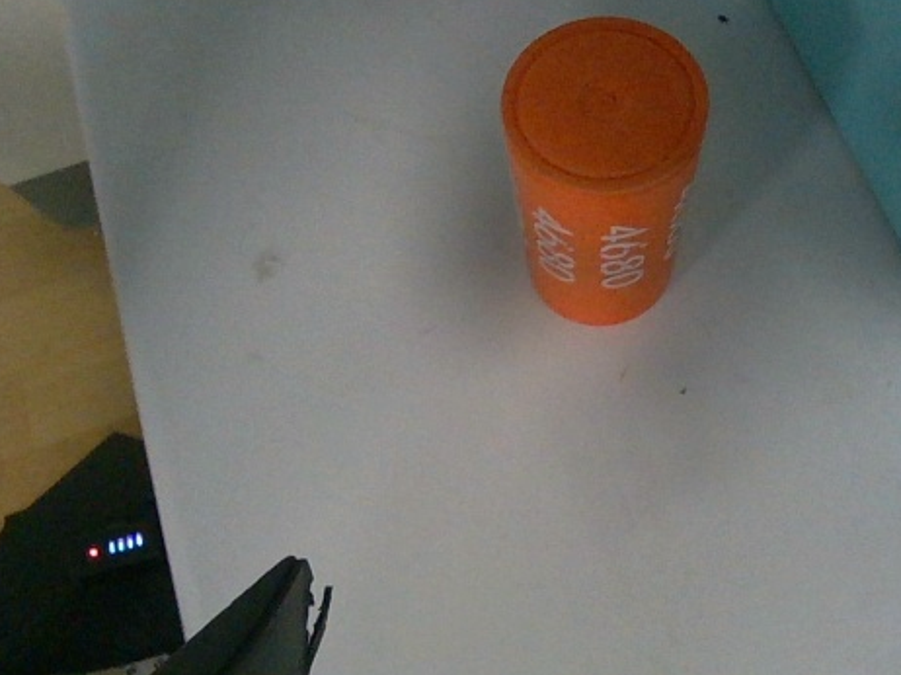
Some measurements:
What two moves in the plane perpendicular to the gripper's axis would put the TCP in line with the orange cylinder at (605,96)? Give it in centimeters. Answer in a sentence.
The gripper should go 0.8 centimeters right and 4.1 centimeters up.
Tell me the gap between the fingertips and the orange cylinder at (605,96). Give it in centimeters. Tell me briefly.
10.9 centimeters.
